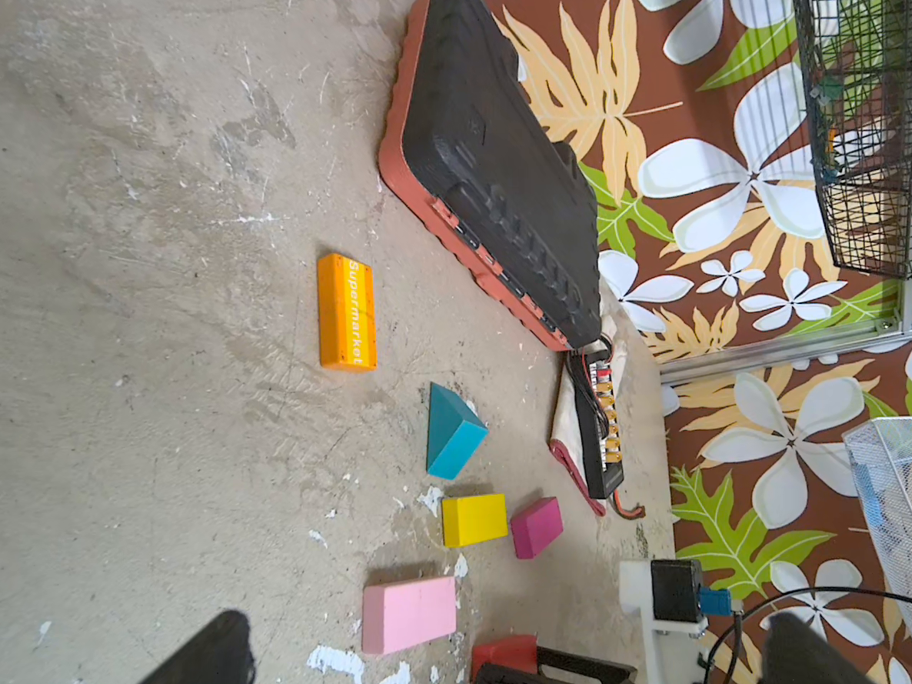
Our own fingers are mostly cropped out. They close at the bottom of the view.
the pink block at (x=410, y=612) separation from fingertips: 8.0 inches
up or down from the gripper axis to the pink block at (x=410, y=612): down
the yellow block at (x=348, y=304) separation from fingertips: 8.6 inches
